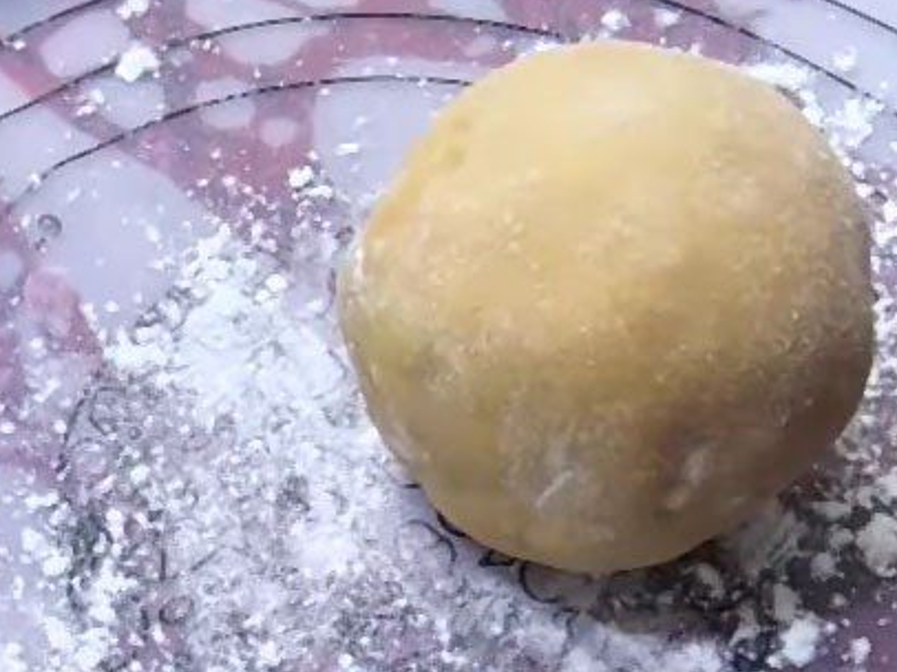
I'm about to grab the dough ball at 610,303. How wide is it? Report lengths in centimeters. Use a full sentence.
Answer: From the image, the width of the dough ball at 610,303 is estimated at 6.7cm.
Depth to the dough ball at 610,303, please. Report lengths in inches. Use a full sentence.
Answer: From the lens, the dough ball at 610,303 is about 13.9in away.
